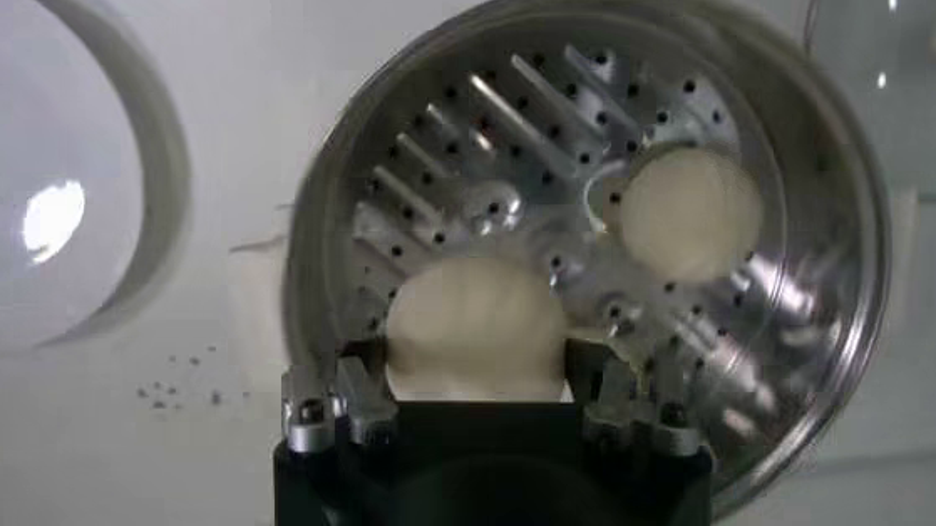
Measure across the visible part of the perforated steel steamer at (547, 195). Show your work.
Physical size ≈ 28.0 cm
Endpoints: (340, 121), (879, 315)
Size in the image = sqrt((879 - 340)^2 + (315 - 121)^2) = 573 px
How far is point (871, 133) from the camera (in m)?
0.469
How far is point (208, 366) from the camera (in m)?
0.514
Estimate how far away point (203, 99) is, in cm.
45.1
